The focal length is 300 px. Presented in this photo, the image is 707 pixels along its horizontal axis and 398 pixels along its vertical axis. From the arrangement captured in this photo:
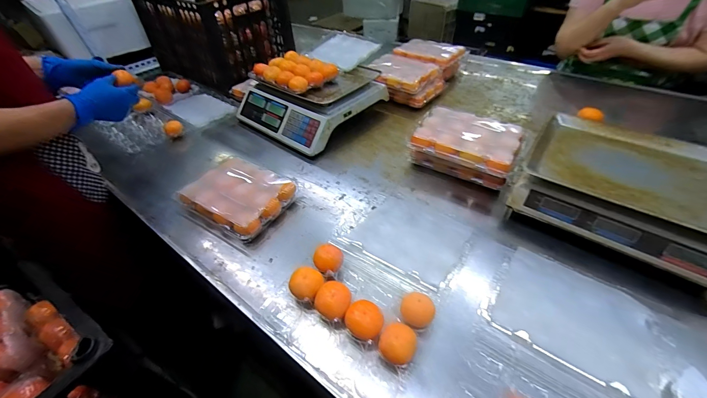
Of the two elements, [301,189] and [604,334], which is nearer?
[604,334]

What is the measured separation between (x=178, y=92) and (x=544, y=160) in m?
1.061

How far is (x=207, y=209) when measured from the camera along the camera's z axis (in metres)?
0.588

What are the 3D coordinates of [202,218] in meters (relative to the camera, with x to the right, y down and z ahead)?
(-0.296, 0.038, 0.593)

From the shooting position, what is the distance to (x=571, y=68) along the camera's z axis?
114.1cm

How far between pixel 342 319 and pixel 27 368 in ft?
1.498

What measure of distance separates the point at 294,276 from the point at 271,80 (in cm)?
54.9

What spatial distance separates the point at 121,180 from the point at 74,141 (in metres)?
0.134

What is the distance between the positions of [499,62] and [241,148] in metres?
1.004

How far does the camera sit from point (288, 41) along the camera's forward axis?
3.597ft

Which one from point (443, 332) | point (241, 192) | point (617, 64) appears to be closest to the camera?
point (443, 332)

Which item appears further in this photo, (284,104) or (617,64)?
(617,64)

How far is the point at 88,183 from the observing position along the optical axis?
0.647 metres

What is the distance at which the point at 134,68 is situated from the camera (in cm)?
111.8

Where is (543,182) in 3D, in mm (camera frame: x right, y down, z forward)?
(326, -28, 517)

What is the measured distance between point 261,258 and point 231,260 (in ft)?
0.180

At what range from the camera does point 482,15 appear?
1856 millimetres

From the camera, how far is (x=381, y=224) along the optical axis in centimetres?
57.7

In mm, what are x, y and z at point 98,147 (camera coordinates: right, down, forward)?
(-627, -127, 743)

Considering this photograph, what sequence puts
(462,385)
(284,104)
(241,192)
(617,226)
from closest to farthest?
(462,385) < (617,226) < (241,192) < (284,104)

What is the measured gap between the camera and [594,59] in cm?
100.2

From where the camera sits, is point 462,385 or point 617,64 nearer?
point 462,385

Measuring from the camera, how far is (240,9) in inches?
35.58
